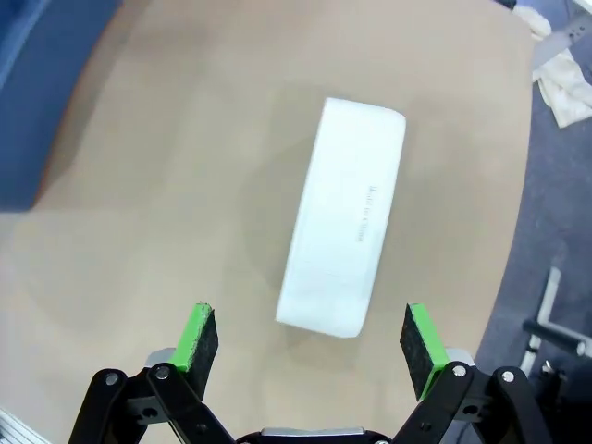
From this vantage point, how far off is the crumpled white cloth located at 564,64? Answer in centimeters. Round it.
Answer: That's 100 centimeters.
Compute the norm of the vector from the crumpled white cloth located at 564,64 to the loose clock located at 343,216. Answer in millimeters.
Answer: Close to 1581 millimeters.
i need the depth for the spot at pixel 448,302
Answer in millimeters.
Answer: Around 250 millimeters.
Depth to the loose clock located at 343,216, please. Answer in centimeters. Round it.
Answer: Around 18 centimeters.
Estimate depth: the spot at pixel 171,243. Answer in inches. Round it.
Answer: I'd say 10 inches.
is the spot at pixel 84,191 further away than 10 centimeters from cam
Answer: Yes.
